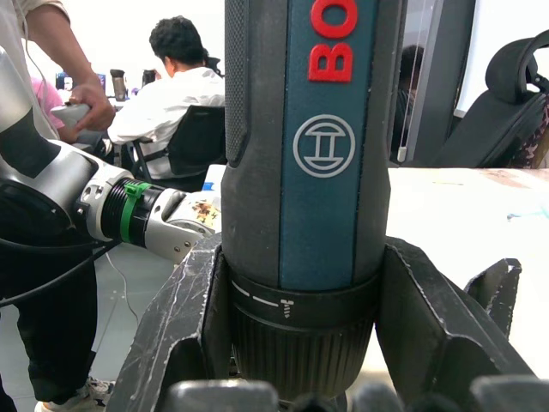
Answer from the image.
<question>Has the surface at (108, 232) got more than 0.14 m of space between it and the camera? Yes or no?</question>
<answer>yes</answer>
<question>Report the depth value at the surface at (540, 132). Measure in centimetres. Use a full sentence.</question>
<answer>The surface at (540, 132) appears at a camera distance of 79.8 cm.</answer>
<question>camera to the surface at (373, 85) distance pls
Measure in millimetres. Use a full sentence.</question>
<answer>The distance from the camera to the surface at (373, 85) is 61 mm.</answer>
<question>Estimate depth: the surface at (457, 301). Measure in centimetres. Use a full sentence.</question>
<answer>The surface at (457, 301) is at a depth of 6.2 cm.</answer>
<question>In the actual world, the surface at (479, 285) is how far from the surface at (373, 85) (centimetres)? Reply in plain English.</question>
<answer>Straight-line distance, the surface at (479, 285) to the surface at (373, 85): 8.4 cm.</answer>
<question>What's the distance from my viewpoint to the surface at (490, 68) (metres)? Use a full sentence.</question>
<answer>From the lens, the surface at (490, 68) is about 0.936 m away.</answer>
